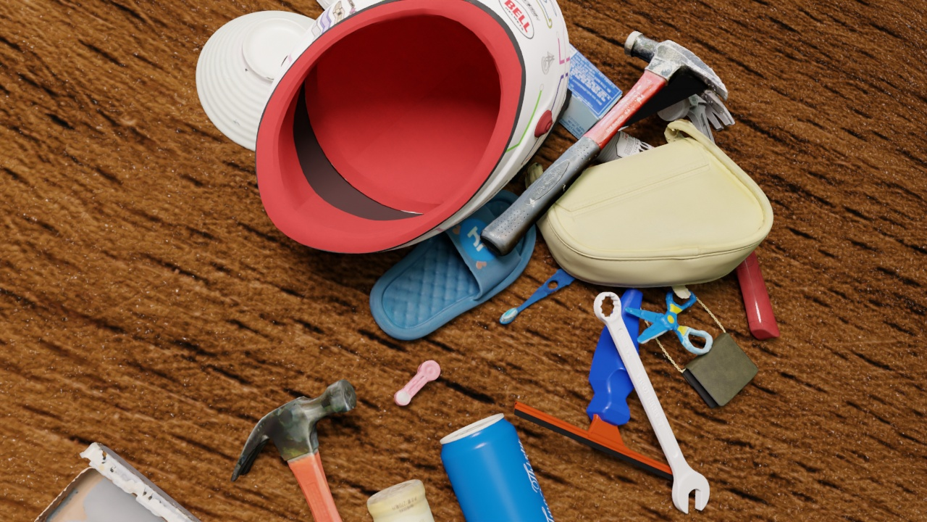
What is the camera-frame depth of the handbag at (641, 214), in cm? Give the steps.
Edges: (577, 278), (714, 142)
Physical size across the view ≈ 21.5 cm
Size in pixels = sqrt((714 - 577)^2 + (278 - 142)^2) = 193 px
Focal length ≈ 660 px
Depth = focal length * physical size / size in pixels = 660 * 21.5 / 193 = 73.5 cm
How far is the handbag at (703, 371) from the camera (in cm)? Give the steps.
Edges: (637, 306), (724, 405)
Physical size across the view ≈ 15.4 cm
Size in pixels = sqrt((724 - 637)^2 + (405 - 306)^2) = 132 px
Depth = focal length * physical size / size in pixels = 660 * 15.4 / 132 = 77.0 cm
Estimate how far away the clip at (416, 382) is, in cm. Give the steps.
Edges: (394, 402), (438, 363)
Physical size across the view ≈ 5.9 cm
Size in pixels = sqrt((438 - 394)^2 + (402 - 363)^2) = 59 px
Depth = focal length * physical size / size in pixels = 660 * 5.9 / 59 = 66.0 cm
